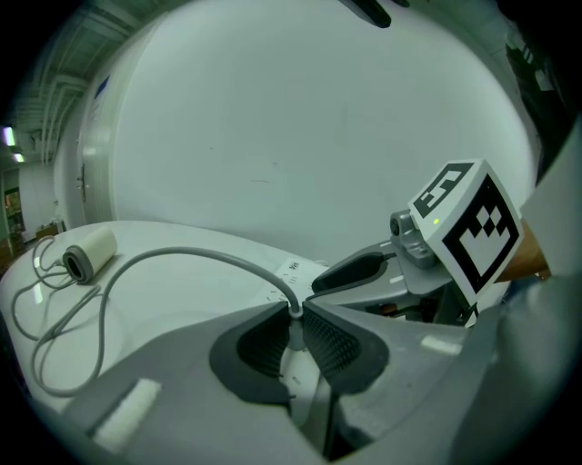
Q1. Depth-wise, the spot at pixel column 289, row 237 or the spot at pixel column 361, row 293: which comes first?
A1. the spot at pixel column 361, row 293

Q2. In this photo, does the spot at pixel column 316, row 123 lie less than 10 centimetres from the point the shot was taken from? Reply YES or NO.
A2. NO

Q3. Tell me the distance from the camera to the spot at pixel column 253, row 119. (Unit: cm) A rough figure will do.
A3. 30 centimetres

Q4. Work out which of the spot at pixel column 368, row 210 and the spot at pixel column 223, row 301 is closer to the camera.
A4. the spot at pixel column 223, row 301

